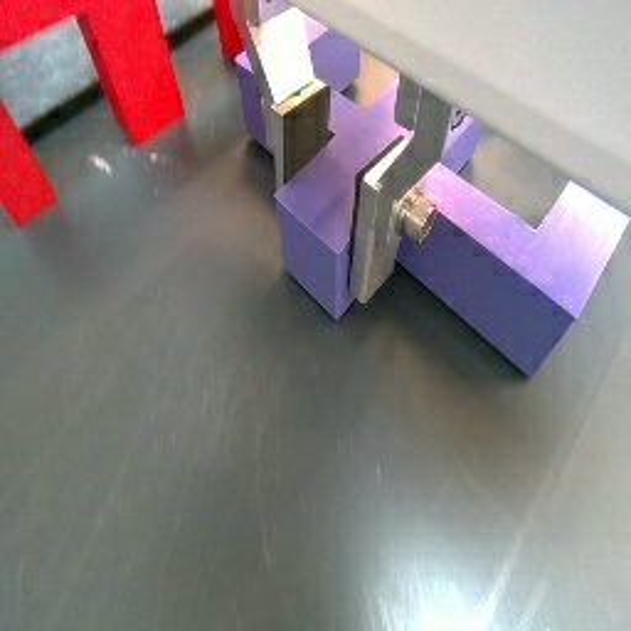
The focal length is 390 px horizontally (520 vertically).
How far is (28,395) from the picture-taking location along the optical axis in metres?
0.142

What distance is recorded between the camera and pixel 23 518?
123mm

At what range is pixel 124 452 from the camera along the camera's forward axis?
13.1 cm

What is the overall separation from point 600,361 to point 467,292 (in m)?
0.050

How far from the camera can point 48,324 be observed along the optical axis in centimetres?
15.6

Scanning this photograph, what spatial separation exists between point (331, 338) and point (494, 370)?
0.196ft

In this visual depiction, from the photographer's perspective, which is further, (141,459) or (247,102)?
(247,102)

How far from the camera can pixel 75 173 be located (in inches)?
7.68

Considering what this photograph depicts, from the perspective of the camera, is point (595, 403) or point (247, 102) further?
point (247, 102)

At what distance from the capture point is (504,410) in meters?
0.133

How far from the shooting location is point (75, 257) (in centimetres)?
17.0

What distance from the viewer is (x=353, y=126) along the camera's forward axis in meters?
0.160

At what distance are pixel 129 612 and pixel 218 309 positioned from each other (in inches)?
3.22

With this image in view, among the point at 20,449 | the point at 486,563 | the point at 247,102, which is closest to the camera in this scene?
the point at 486,563

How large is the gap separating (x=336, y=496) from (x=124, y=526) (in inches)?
2.66

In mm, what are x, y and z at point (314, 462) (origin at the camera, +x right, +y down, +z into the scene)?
(2, 36, 128)

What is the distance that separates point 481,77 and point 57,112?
22.7 cm

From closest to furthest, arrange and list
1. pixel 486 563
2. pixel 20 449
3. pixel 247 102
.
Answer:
1. pixel 486 563
2. pixel 20 449
3. pixel 247 102

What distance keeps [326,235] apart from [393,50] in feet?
0.214

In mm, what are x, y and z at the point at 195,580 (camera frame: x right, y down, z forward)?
(-33, 59, 114)

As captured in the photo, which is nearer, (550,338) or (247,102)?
(550,338)

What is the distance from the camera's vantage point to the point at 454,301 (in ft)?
0.480

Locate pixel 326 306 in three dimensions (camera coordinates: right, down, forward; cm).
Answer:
(0.7, -0.3, 15.0)
